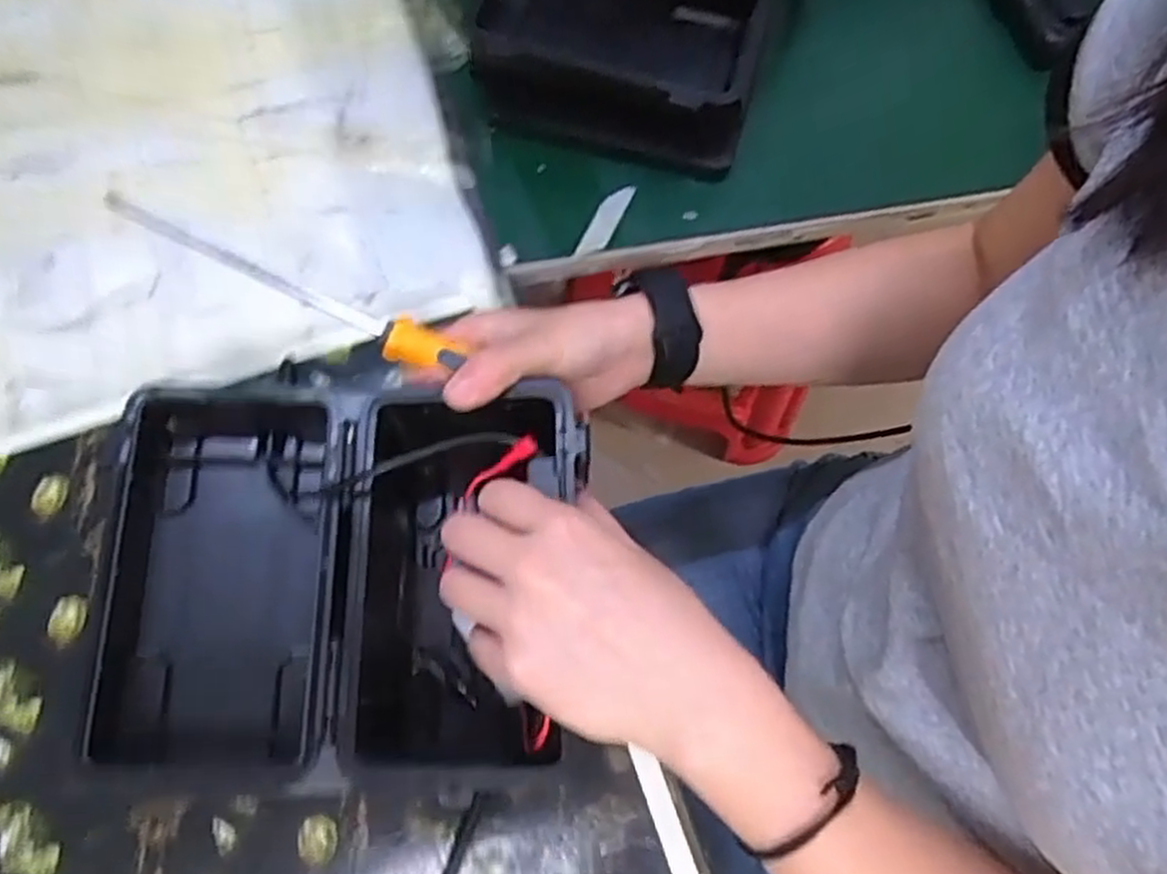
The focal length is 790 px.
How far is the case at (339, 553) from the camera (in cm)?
37.9
